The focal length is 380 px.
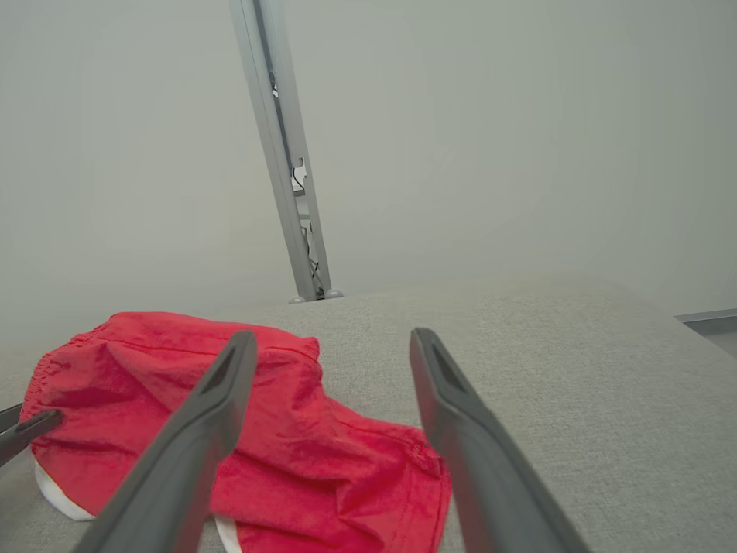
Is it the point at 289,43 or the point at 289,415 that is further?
the point at 289,43

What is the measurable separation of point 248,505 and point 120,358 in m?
0.13

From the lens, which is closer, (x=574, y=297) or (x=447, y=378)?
(x=447, y=378)

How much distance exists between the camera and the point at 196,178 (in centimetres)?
65.7

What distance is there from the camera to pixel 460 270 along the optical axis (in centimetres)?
76.1

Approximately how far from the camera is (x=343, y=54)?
62.0cm

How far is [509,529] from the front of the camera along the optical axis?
0.06 metres

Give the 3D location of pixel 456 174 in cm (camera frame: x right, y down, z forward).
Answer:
(14.9, -17.5, 69.5)

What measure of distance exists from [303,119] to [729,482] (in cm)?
65.3

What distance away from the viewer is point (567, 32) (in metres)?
0.63

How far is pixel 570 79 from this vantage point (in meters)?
0.65

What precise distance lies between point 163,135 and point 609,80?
2.384 ft

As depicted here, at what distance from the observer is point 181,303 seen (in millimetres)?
733

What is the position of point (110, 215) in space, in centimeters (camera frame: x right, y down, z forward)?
(-47.3, -11.3, 66.0)

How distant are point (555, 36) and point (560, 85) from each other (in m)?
0.07

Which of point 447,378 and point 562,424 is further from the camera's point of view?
point 562,424

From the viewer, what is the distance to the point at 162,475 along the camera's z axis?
5.7cm

